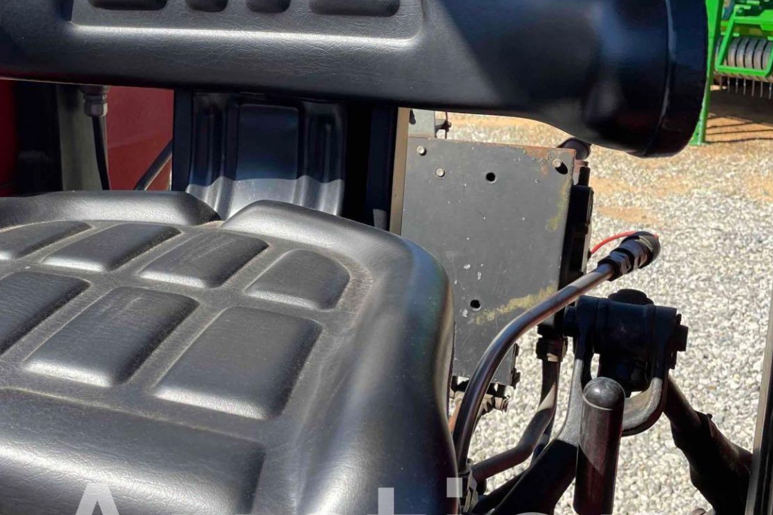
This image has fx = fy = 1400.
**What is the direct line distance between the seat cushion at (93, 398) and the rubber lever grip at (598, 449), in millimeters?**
244 mm.

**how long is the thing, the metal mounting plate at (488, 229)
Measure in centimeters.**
20.0 cm.

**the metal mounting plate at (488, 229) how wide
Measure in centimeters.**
13.7 cm.

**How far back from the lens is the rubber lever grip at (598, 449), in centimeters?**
67.1 cm.

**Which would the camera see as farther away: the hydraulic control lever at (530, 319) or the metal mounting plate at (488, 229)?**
The metal mounting plate.

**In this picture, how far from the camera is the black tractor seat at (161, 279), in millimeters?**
811 mm.

